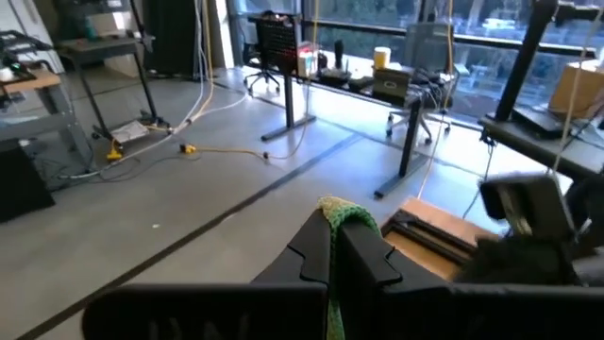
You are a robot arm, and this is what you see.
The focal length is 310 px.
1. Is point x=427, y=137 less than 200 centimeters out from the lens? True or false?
false
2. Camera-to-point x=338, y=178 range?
It's roughly 258 centimeters from the lens.
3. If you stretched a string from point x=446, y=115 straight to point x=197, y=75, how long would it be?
My estimate is 355 centimeters.
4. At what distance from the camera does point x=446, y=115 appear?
Approximately 338 centimeters.
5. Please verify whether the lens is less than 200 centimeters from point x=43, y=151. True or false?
false
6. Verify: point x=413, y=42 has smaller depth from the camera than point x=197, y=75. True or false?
true
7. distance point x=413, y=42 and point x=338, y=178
About 157 centimeters apart.
